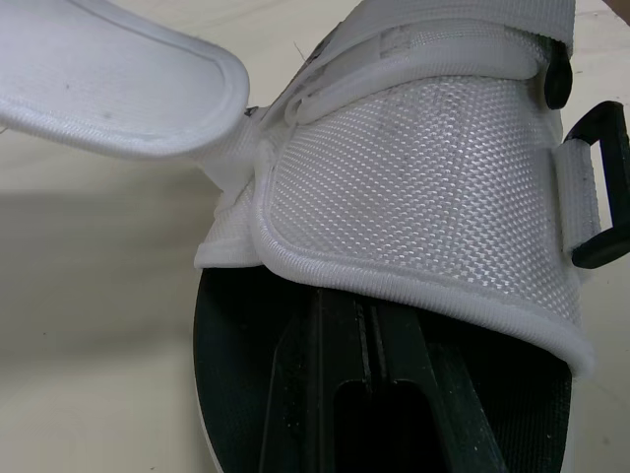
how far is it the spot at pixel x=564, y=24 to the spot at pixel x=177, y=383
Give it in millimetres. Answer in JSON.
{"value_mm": 128}
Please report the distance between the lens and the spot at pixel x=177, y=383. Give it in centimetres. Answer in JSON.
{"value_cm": 10.7}
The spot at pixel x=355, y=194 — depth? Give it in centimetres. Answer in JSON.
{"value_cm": 7.5}
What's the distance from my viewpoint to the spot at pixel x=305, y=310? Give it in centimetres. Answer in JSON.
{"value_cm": 6.9}
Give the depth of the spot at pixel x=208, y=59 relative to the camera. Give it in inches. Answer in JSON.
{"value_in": 4.5}
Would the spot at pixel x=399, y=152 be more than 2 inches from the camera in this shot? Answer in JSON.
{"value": true}
